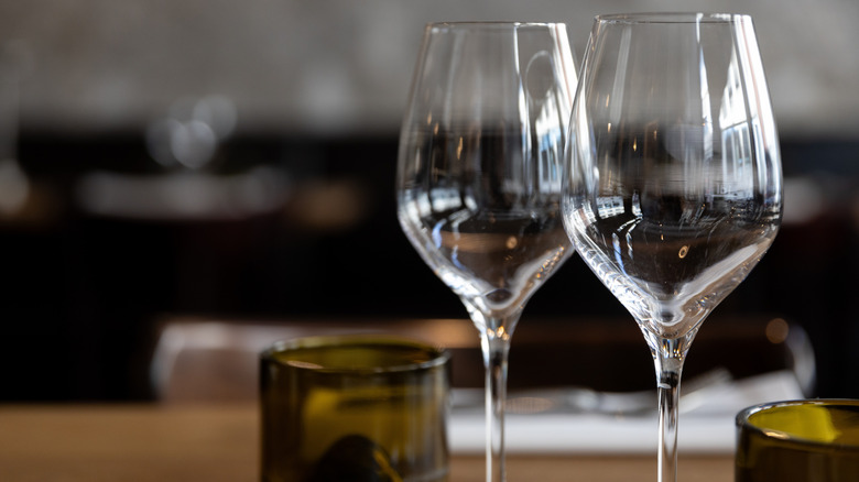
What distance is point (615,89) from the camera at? 672mm.
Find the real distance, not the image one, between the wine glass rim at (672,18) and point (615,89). 37mm.
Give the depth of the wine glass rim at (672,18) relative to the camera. 670mm.
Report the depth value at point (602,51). 678mm.
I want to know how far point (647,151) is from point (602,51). 45mm.
